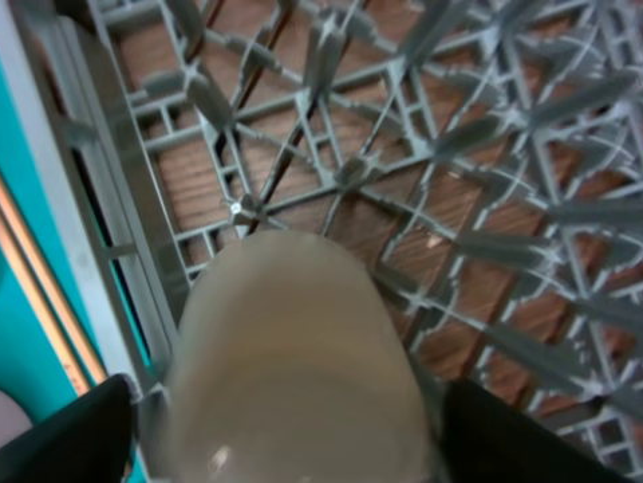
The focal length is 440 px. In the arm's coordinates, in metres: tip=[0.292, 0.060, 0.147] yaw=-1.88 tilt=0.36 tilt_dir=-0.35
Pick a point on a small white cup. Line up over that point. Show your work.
Small white cup: at (291, 361)
Spot straight below the gripper: (287, 399)
Offset right in the image ≈ 0.001 m
Offset up in the image ≈ 0.014 m
Image right, in the arm's axes = (cos(yaw), sin(yaw)) = (cos(-1.88), sin(-1.88)) = (-0.304, -0.953)
Image up, in the arm's axes = (-sin(yaw), cos(yaw)) = (0.953, -0.304)
Move = offset right × image right + offset up × image up = 0.001 × (-0.304, -0.953) + 0.014 × (0.953, -0.304) = (0.013, -0.005) m
Target = tip + move = (0.292, 0.060) + (0.013, -0.005) = (0.305, 0.055) m
Length of the move = √(0.013² + (-0.005)²) = 0.014 m
Lined up already (within 0.02 m)? 0.014 < 0.02, so yes
